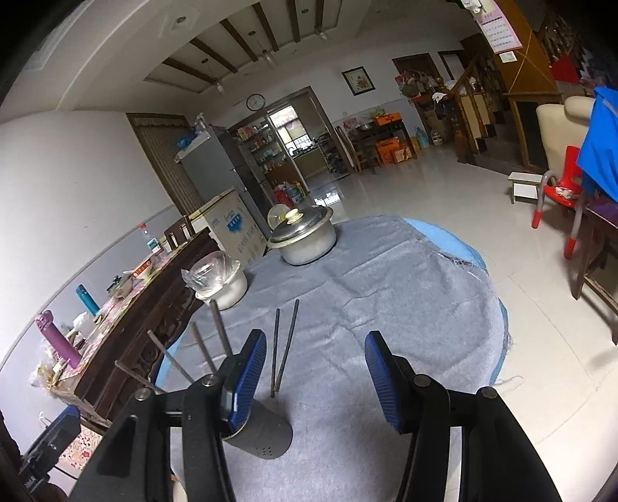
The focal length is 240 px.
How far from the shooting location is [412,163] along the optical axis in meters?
3.270

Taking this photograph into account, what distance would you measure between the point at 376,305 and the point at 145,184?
2651 mm

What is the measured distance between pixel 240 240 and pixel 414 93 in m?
4.462

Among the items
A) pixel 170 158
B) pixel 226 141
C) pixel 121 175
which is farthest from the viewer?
pixel 226 141

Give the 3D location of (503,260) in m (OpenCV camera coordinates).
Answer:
(1.080, -0.065, 1.029)

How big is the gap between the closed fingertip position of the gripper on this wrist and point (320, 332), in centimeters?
32.0

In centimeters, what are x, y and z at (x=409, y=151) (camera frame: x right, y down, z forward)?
(169.6, -214.1, 355.9)

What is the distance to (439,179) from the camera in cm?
234.1

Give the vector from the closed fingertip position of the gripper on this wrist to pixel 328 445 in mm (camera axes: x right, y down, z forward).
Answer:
(19, 188, 118)

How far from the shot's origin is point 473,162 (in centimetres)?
222.9

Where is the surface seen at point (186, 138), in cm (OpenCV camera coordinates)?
(-167.1, -175.9, 243.8)

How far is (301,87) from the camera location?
3.563 metres

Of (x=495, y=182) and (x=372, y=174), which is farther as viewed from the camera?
(x=372, y=174)

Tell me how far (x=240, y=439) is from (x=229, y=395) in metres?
0.214

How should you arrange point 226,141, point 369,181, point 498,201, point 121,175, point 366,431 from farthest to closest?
1. point 369,181
2. point 226,141
3. point 121,175
4. point 498,201
5. point 366,431

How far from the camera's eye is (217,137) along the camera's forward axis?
8.315 ft

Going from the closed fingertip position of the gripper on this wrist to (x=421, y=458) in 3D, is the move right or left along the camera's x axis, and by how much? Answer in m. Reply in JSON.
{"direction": "right", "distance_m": 0.027}

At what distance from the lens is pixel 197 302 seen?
2.904ft

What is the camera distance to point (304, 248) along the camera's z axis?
0.659 metres

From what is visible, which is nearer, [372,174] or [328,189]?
[372,174]

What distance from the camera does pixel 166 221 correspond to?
215.8 cm

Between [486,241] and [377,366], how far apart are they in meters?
1.574

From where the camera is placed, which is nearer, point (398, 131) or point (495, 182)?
point (495, 182)

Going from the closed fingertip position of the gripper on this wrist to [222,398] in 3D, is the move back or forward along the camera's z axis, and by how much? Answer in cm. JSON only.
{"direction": "back", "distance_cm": 5.9}

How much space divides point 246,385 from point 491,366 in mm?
304

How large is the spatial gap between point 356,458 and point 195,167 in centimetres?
338.4

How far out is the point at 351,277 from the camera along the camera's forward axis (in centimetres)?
53.4
